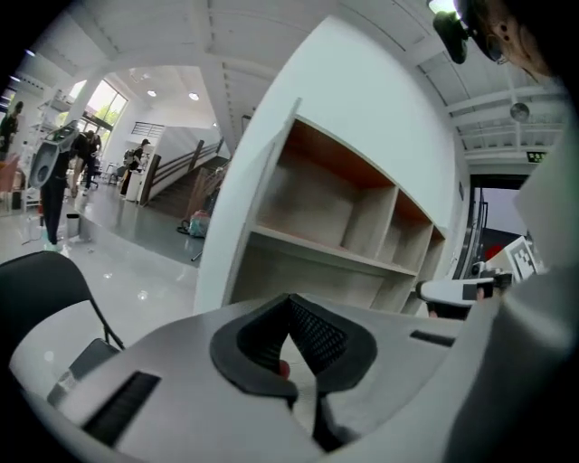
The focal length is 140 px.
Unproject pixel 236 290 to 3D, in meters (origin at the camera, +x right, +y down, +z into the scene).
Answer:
(-0.147, 0.176, 0.358)

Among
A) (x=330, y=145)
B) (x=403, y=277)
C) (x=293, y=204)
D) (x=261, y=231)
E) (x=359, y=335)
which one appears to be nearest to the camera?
(x=359, y=335)

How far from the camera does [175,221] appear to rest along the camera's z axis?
2452 millimetres

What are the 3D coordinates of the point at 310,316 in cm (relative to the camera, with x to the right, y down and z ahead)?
(1.4, 5.5, 7.6)

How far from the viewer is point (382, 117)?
39.5 cm

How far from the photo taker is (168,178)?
306.8cm

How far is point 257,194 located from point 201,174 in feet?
11.146

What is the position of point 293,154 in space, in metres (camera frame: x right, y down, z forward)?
(0.015, -0.202, 0.337)

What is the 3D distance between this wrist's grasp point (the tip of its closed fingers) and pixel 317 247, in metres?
0.152

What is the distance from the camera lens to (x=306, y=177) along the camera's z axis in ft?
1.182

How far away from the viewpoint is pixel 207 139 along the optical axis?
13.254 feet

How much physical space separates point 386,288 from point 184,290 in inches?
69.81

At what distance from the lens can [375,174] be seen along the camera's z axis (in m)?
0.287

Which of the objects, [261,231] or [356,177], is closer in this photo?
[261,231]

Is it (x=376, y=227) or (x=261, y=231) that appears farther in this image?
(x=376, y=227)

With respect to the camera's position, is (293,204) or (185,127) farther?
(185,127)

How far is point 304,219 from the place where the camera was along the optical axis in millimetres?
380

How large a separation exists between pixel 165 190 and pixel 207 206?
156.8cm

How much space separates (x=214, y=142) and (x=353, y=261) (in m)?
6.241

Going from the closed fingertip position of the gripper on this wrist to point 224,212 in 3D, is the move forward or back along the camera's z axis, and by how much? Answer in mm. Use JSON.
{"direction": "forward", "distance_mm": 204}

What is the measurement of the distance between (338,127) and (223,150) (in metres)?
5.901

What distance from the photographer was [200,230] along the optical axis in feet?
7.055

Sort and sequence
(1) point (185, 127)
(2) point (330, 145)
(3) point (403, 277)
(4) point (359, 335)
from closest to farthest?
(4) point (359, 335) → (2) point (330, 145) → (3) point (403, 277) → (1) point (185, 127)

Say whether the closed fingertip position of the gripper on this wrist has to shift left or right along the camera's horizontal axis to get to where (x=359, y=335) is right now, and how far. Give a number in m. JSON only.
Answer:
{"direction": "right", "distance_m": 0.023}

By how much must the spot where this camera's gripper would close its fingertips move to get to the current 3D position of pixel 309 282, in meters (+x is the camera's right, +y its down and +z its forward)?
(0.062, 0.118, 0.309)

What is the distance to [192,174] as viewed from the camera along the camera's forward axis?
12.730 feet

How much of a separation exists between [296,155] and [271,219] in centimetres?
18.6
